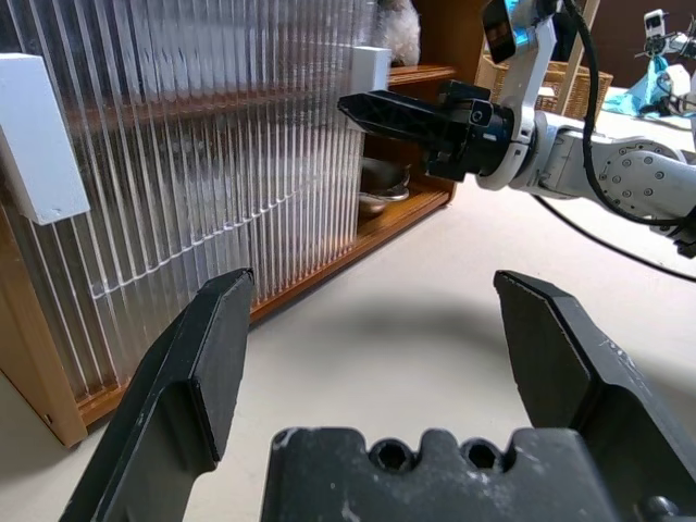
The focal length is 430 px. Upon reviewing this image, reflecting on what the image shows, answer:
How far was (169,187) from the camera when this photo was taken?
8.94 inches

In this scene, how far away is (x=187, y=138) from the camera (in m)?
0.227

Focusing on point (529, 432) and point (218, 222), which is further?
point (218, 222)

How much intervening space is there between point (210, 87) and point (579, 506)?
23.8cm

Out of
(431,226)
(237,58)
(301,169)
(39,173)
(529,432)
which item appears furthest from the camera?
(431,226)

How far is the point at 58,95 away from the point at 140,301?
0.111 meters

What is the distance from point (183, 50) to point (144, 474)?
207mm

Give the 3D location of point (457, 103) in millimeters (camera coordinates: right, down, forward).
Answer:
(75, -110, 294)

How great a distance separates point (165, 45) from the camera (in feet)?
0.659

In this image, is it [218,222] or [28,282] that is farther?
[218,222]

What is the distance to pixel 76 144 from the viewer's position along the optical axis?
184mm

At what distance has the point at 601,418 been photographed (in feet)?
0.232

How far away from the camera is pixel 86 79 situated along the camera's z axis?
0.179 metres

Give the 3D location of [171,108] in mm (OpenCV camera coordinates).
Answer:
(-88, -78, 214)

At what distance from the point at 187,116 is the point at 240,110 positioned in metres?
0.036

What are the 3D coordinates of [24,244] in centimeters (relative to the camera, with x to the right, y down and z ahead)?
(-14.0, -0.8, 18.3)

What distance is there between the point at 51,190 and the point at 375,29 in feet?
0.839

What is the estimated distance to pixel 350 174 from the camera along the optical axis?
0.352m

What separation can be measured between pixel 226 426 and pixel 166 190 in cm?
17.7

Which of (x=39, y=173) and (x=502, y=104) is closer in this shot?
(x=39, y=173)

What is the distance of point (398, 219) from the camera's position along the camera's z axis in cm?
47.6

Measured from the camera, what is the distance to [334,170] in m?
0.336

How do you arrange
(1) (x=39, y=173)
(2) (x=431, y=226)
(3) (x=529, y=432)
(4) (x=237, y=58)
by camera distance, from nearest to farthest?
(3) (x=529, y=432), (1) (x=39, y=173), (4) (x=237, y=58), (2) (x=431, y=226)
